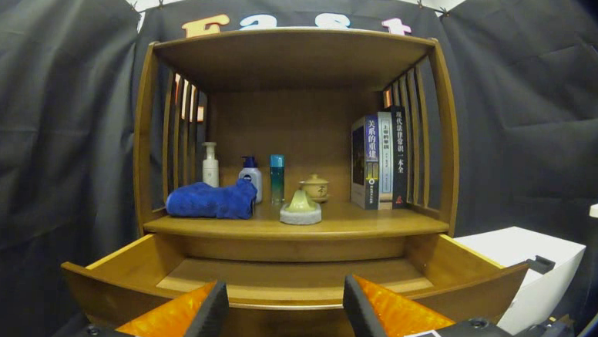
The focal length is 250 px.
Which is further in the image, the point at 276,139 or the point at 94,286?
the point at 276,139

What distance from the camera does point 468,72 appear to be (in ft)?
4.11

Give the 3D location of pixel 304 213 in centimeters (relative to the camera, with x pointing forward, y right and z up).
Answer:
(43.8, 0.9, -9.0)

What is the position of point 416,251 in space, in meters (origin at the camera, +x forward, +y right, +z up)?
(0.466, 0.252, -0.197)

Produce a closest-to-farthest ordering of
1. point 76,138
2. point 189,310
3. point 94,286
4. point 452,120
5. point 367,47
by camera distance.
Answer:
1. point 189,310
2. point 94,286
3. point 452,120
4. point 367,47
5. point 76,138

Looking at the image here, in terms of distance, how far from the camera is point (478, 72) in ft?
4.01

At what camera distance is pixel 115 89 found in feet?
3.38

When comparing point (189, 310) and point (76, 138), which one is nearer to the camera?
point (189, 310)

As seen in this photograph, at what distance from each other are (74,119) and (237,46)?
0.87 m

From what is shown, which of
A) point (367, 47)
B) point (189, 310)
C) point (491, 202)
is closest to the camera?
point (189, 310)

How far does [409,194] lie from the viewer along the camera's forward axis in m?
0.57

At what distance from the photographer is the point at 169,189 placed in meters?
0.50

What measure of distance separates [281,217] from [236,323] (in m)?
0.28

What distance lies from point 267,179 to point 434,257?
524mm

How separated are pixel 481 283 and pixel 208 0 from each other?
6.649 feet

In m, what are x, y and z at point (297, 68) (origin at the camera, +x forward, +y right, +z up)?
(0.581, 0.000, 0.286)

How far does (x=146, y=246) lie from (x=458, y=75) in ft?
5.79

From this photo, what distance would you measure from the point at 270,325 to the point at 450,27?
2107 millimetres

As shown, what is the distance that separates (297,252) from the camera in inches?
20.14

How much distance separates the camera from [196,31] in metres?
1.26

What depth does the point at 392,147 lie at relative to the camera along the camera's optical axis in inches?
22.72

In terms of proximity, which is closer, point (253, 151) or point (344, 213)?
point (344, 213)

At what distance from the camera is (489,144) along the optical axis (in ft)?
3.96
